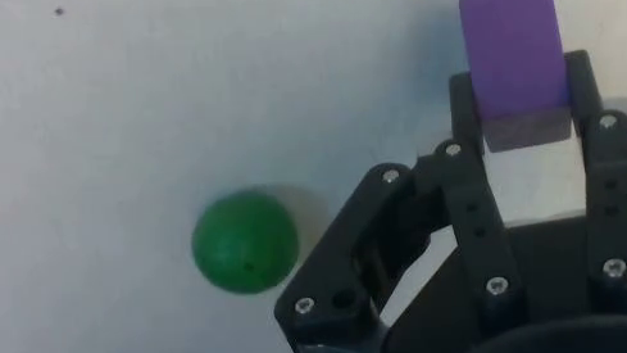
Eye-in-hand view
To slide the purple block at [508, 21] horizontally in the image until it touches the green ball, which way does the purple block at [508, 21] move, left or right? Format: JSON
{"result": "left"}
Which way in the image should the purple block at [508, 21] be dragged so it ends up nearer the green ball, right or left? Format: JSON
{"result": "left"}
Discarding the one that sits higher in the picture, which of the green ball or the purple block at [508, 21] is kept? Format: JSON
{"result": "the green ball"}
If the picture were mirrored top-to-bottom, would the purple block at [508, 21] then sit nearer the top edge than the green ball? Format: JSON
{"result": "no"}
